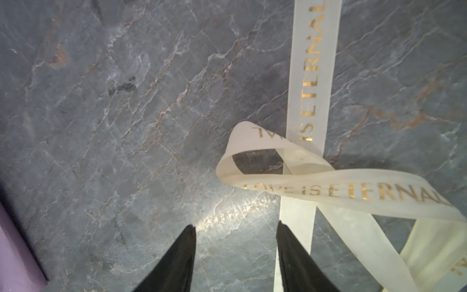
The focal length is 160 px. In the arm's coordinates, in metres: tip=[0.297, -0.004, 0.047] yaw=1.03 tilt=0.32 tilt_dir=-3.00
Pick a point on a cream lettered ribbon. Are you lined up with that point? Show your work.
Cream lettered ribbon: at (351, 194)
Where the gripper would land: (243, 198)
Error right in the image ≈ 0.066 m
Error up in the image ≈ 0.021 m
Image right, in the arm's axes = (cos(yaw), sin(yaw)) = (cos(1.03), sin(1.03)) = (0.515, 0.857)
Image up, in the arm's axes = (-sin(yaw), cos(yaw)) = (-0.857, 0.515)
Move = error right · image right + error up · image up = 0.066 · (0.515, 0.857) + 0.021 · (-0.857, 0.515) = (0.016, 0.067) m
New position = tip + move = (0.297, -0.004) + (0.016, 0.067) = (0.313, 0.063) m
Length of the move = √(0.016² + 0.067²) = 0.069 m
Lined up (within 0.02 m)? 0.069 ≥ 0.02, so no
